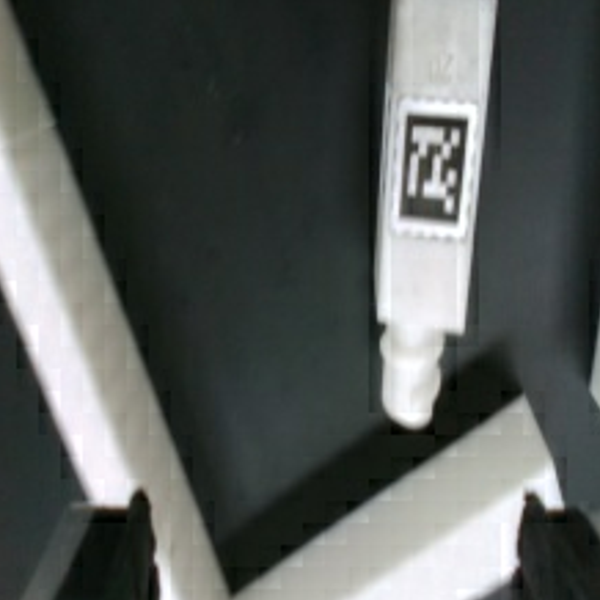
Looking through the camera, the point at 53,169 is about 0.17 metres away.
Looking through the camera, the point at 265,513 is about 0.20 metres away.
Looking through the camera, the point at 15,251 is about 0.16 metres away.
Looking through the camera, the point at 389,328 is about 0.16 metres away.
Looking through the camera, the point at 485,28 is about 0.13 metres away.
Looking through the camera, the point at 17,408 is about 0.21 metres away.
